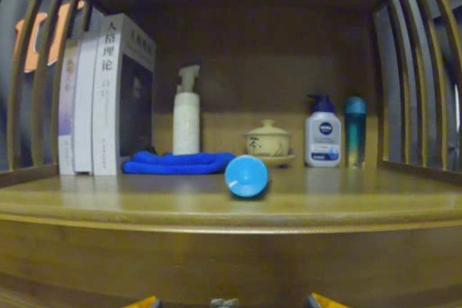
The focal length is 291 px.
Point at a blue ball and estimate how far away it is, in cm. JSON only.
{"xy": [246, 175], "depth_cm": 22.1}
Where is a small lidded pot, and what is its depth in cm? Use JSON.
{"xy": [268, 140], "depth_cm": 44.2}
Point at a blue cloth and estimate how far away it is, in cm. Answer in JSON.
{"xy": [178, 162], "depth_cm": 39.0}
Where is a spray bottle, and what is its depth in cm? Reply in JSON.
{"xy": [187, 111], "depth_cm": 46.7}
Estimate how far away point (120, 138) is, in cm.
38.7
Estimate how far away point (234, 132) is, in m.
0.514
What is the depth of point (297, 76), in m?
0.491
